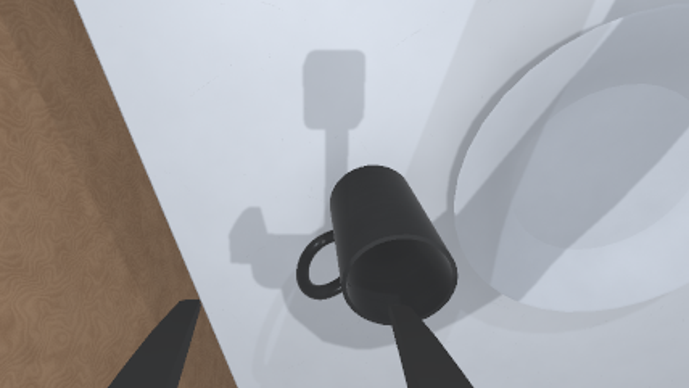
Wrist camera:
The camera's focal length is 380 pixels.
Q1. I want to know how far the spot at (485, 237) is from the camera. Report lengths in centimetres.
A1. I'd estimate 34.6 centimetres.

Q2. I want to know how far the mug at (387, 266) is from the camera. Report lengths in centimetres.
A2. I'd estimate 30.9 centimetres.

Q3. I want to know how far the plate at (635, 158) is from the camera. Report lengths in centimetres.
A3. I'd estimate 34.0 centimetres.

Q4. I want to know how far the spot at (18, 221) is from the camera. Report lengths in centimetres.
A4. I'd estimate 31.5 centimetres.

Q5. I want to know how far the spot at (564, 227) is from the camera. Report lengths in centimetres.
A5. I'd estimate 36.4 centimetres.

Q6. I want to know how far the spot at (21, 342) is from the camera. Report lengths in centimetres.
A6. I'd estimate 29.9 centimetres.

